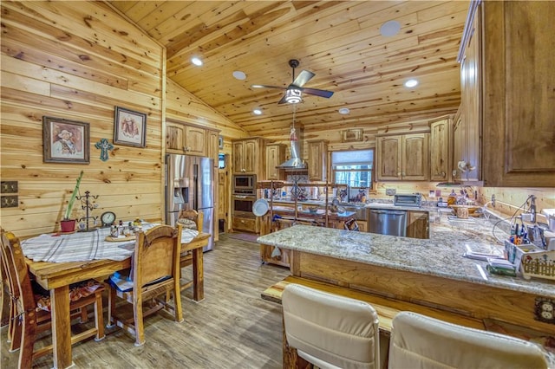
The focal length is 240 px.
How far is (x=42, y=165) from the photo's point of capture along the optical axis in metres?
2.59

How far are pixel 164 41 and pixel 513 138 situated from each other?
14.0ft

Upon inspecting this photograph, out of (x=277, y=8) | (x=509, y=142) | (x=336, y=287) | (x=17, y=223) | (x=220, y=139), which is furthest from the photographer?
(x=220, y=139)

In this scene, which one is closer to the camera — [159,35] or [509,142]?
[509,142]

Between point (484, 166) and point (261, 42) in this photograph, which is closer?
point (484, 166)

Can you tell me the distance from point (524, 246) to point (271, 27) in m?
3.45

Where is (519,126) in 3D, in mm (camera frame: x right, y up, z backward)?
(1081, 258, -1096)

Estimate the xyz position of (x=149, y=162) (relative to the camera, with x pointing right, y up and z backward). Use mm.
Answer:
(-1866, 323, -3570)

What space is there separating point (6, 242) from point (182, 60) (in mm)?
3626

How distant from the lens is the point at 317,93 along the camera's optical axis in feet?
10.3

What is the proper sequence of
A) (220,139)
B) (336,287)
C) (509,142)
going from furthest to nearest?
(220,139)
(336,287)
(509,142)

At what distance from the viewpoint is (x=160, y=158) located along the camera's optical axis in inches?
147

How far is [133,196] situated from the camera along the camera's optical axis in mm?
3385

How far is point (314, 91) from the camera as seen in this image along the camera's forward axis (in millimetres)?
3133

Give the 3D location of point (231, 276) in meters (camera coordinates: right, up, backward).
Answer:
(-0.68, -1.35, -3.59)

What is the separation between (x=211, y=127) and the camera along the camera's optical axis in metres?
5.31

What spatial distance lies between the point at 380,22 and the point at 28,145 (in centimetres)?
414

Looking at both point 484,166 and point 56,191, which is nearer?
point 484,166

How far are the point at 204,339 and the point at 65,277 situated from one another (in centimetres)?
122

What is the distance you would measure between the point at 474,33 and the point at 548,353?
152 centimetres

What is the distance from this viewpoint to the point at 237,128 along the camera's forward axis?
6.62 metres

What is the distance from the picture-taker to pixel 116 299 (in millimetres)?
2883

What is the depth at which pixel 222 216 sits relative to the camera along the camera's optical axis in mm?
6406
